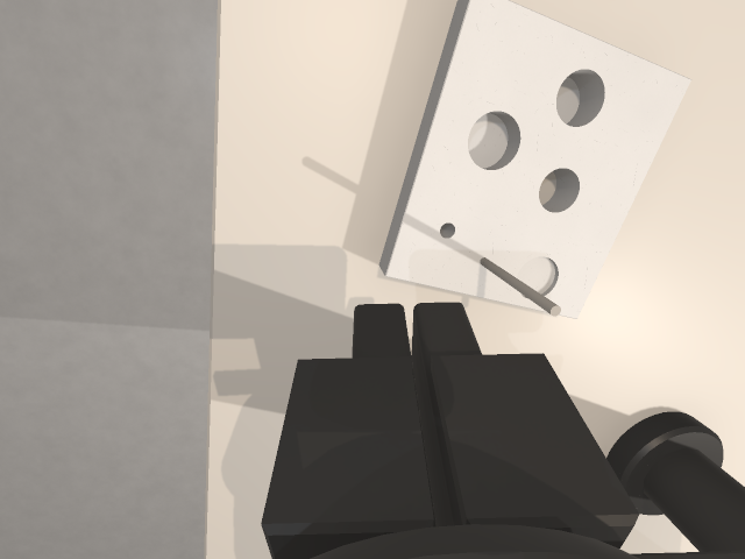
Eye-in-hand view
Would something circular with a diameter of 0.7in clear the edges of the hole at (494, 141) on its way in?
yes

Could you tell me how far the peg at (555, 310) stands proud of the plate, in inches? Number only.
2.6

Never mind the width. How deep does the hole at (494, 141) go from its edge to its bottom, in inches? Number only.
0.5

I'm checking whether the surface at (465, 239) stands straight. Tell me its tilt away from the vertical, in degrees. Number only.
90

